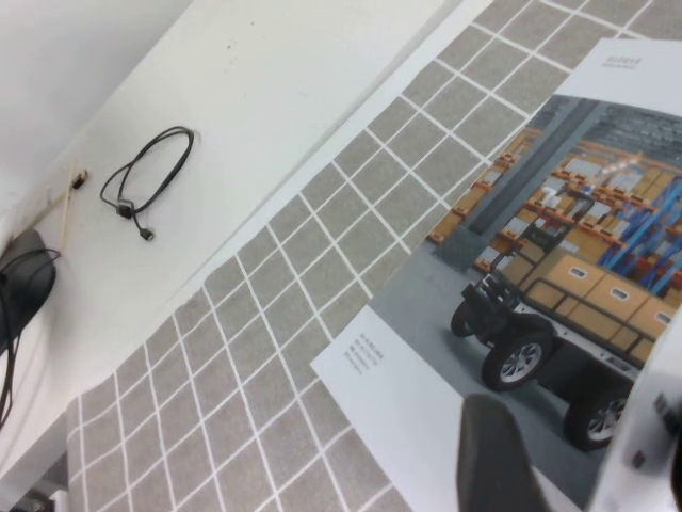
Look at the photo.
> I want the one farther from the camera, the surface at (306, 36) or the surface at (337, 289).
the surface at (306, 36)
> Estimate the distance that separates the surface at (337, 289) and the surface at (189, 91). A rough figure will do.
48 cm
> Given the surface at (418, 100) and the surface at (189, 91), return the one farther from the camera.
the surface at (189, 91)
> Give me the depth of the surface at (54, 437). A rough figure will do.
58 cm
> What's the camera depth reading for the surface at (638, 363)? A rough figure will do.
28 cm
